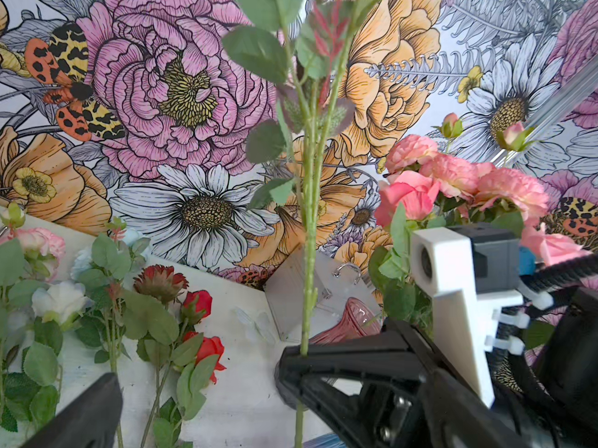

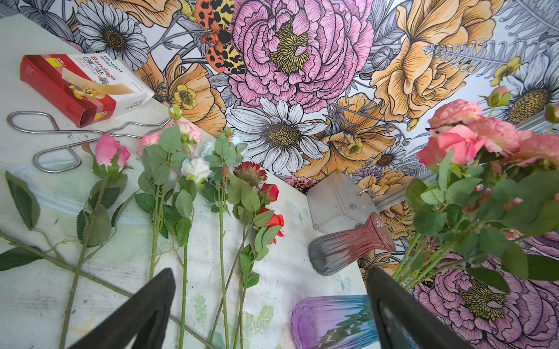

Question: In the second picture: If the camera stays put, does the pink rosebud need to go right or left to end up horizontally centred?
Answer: Right.

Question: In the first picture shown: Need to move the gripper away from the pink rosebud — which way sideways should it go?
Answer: Left.

